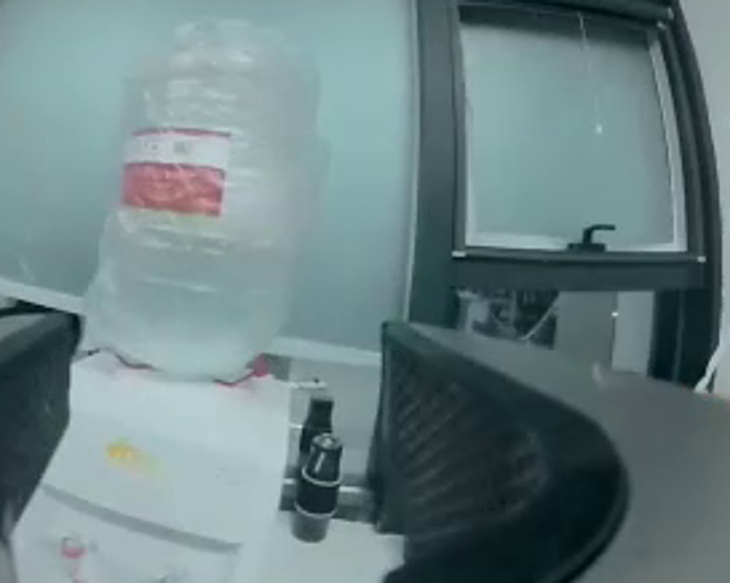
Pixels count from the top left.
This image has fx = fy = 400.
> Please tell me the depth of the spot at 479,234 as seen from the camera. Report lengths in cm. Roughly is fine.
114 cm
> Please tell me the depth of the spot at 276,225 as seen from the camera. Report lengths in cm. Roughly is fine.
46 cm
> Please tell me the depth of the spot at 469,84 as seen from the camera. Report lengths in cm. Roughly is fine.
111 cm
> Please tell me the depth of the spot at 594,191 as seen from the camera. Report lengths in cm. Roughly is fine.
119 cm
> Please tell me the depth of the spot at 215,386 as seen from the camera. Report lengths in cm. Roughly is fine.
50 cm
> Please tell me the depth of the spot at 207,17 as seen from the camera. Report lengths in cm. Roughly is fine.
97 cm
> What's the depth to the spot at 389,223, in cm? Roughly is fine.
111 cm
